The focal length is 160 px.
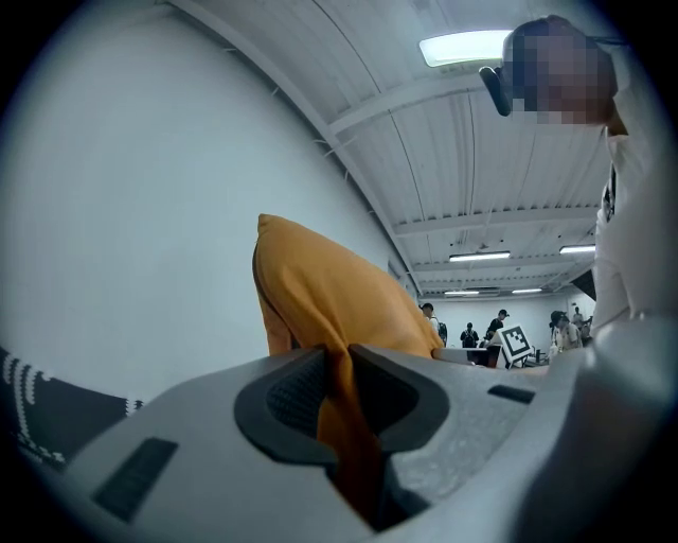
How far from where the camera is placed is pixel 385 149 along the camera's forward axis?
4.691 feet

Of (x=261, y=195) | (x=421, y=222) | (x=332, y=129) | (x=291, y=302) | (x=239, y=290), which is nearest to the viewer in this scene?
(x=291, y=302)

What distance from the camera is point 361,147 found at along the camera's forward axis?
1.465 meters

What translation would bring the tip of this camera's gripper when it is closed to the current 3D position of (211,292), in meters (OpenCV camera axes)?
(-0.579, 0.064, 0.499)

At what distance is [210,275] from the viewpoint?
612 mm

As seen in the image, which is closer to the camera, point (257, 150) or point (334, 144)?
point (257, 150)

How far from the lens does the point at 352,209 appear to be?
182.2 cm

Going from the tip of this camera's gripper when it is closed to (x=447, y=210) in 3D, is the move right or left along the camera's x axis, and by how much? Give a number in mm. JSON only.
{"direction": "right", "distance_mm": 1658}

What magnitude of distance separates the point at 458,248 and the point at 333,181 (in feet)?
9.979

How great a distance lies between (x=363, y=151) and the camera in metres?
1.499

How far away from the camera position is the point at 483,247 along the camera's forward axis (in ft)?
6.843

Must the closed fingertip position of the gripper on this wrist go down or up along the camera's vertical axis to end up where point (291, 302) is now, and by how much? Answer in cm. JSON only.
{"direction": "up", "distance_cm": 2.9}

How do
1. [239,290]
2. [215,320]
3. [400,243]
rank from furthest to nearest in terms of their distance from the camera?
1. [400,243]
2. [239,290]
3. [215,320]

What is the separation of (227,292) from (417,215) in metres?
2.624

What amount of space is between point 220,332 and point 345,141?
1.784m

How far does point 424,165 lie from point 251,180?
5.822ft

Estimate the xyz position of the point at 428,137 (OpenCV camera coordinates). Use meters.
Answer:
(0.905, -1.278, 1.183)

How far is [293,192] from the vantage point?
1.081 meters

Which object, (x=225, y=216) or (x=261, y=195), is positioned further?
(x=261, y=195)

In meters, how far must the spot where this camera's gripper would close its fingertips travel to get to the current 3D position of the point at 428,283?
5.894

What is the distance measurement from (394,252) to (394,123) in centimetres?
248.7

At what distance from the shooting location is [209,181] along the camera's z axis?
603mm

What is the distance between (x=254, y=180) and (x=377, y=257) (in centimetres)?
196.0

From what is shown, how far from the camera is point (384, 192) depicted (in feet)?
6.639

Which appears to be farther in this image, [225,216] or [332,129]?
[332,129]

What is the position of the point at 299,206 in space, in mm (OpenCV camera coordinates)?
(-279, -447, 1121)

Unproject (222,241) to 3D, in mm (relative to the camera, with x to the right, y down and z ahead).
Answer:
(-553, -122, 671)
